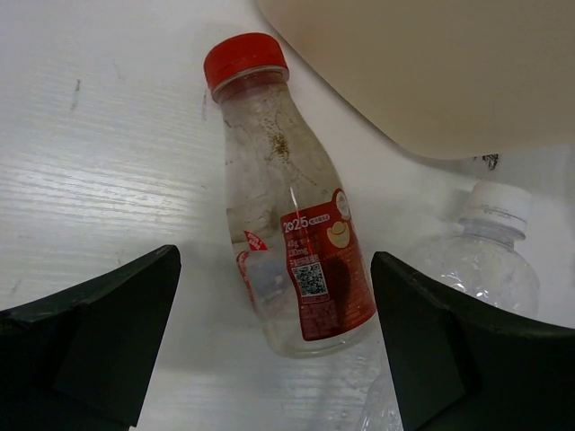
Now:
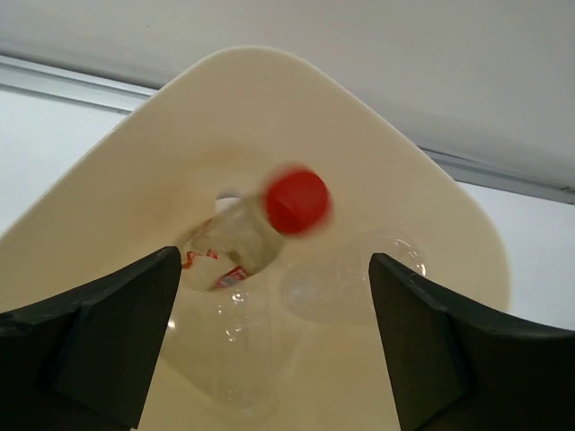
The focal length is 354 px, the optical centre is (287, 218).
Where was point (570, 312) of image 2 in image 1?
out of view
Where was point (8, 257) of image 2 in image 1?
out of view
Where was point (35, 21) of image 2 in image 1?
out of view
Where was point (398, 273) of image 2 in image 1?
on the gripper
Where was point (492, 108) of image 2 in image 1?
out of view
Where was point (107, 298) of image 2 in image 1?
on the gripper
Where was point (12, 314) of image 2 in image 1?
on the gripper
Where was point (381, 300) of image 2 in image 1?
on the gripper
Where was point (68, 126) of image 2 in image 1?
out of view
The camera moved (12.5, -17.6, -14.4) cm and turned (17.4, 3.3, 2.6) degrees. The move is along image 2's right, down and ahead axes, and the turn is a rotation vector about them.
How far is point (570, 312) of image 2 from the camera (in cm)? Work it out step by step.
Match in image 1: out of view, so can't triangulate
Depth ≈ 51.3 cm
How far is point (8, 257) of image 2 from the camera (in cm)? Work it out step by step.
Match in image 1: out of view, so can't triangulate
Depth ≈ 13.2 cm
